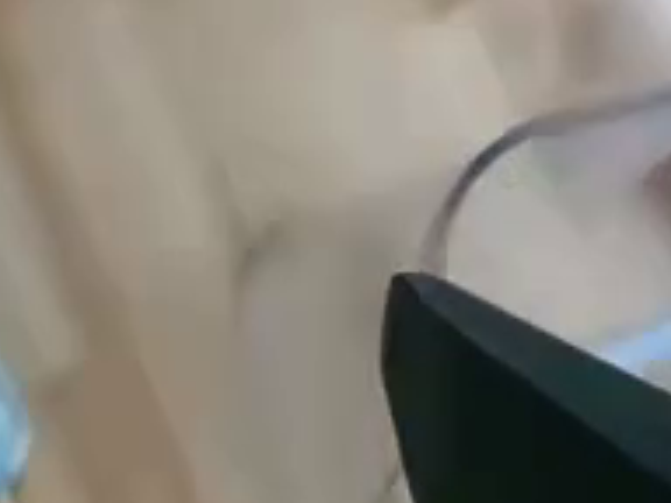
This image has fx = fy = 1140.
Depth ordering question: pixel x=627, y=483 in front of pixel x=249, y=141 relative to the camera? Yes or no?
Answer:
yes
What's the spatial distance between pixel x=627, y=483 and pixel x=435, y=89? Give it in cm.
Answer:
24.0 cm
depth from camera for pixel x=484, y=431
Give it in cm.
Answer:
9.3 cm
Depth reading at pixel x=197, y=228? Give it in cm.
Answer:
27.8 cm
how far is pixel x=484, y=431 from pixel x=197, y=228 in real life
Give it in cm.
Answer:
19.1 cm
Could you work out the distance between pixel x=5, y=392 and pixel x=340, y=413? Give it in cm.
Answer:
8.5 cm
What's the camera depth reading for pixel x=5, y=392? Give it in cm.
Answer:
25.0 cm
